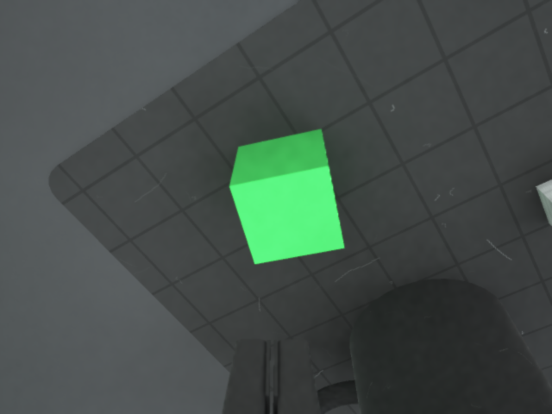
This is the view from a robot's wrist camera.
* **depth order the cube at pixel (286, 197) vs point (373, 228) - farther:** point (373, 228)
* **sensor-to-point (356, 103) distance (centimeters):** 15.7
* **distance from camera to point (289, 102) (centimeters):** 15.7
* **point (526, 241) distance from viewpoint (centimeters):** 18.4
* **depth reading for point (440, 177) (centimeters):** 17.1
* **point (360, 13) distance from lens (centimeters):** 14.2
